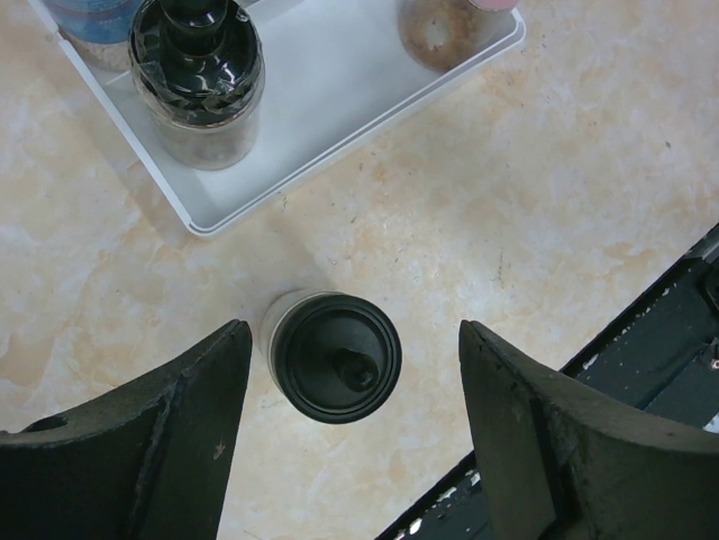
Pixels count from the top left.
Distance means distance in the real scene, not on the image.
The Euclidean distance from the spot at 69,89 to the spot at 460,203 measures 27.6 cm.
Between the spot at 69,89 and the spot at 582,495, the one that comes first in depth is the spot at 582,495.
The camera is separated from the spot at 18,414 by 29.0 cm.
